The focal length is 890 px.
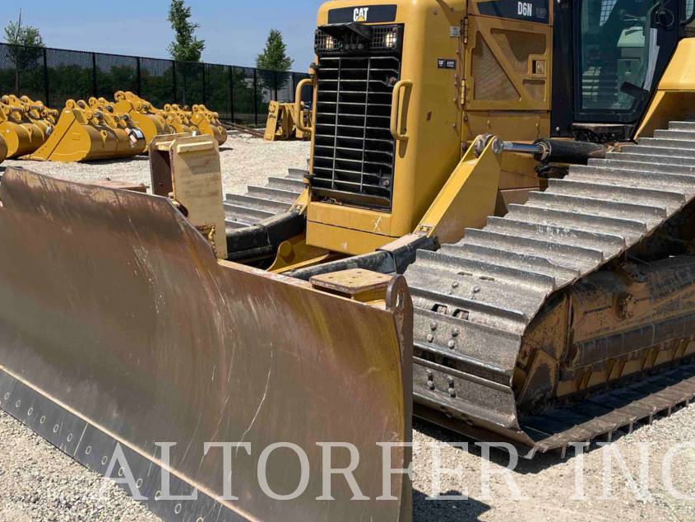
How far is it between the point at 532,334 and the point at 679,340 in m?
1.69

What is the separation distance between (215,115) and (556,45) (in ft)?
61.7

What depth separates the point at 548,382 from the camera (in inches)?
182

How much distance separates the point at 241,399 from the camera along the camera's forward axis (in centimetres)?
357

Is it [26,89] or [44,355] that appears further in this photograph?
[26,89]

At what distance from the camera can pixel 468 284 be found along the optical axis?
4.31m

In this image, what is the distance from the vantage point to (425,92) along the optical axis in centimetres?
505

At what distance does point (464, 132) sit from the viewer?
5.28m

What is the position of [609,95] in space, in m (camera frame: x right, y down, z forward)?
(1.75, -1.11, 5.84)

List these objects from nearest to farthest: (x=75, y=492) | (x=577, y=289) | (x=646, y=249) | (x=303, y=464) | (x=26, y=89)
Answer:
(x=303, y=464), (x=75, y=492), (x=577, y=289), (x=646, y=249), (x=26, y=89)

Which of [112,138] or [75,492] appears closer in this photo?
[75,492]

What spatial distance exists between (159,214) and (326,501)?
1351 millimetres

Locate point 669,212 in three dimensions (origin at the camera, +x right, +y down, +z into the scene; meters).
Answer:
(1.68, -0.25, 4.55)

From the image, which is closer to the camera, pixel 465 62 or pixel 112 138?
pixel 465 62

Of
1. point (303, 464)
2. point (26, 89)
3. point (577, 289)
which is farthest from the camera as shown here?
point (26, 89)

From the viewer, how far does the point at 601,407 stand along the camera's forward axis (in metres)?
4.80

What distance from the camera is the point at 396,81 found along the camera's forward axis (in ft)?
16.7

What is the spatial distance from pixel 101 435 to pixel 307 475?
1.39 metres

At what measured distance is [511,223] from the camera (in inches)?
191

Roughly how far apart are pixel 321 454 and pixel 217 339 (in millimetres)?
725

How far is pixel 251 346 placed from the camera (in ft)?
11.5

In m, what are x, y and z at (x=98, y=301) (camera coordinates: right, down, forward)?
(-1.21, 0.20, 4.38)

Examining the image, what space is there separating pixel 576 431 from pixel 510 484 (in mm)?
589
